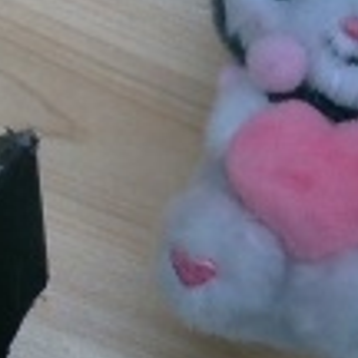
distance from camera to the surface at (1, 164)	88 mm.
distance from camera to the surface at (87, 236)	164 mm.
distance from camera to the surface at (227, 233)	119 mm.
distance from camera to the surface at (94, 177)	165 mm.
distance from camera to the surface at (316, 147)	113 mm.
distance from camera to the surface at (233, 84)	130 mm.
